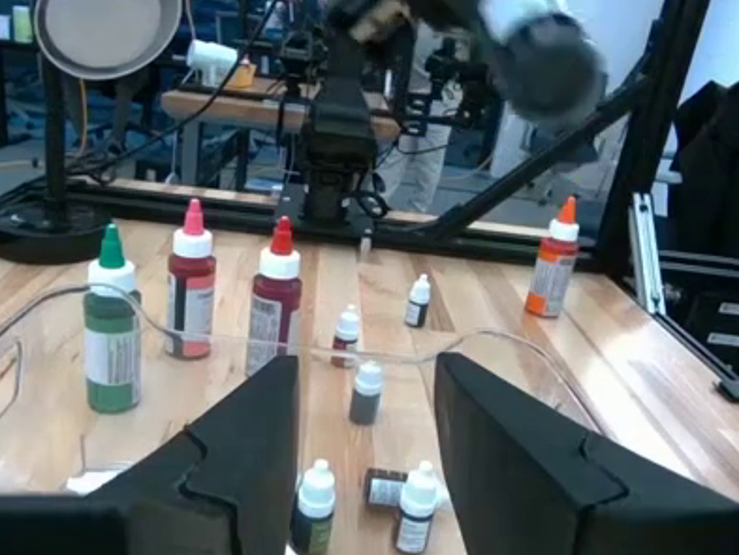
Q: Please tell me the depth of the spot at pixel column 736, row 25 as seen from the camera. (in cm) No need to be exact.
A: 341 cm
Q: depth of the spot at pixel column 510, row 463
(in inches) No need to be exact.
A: 3 in
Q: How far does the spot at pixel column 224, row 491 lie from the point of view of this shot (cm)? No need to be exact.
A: 6 cm
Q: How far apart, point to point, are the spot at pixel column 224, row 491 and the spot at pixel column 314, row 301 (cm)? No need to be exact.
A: 53 cm
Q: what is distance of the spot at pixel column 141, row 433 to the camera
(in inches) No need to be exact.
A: 14 in
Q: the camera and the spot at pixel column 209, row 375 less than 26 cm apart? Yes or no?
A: no
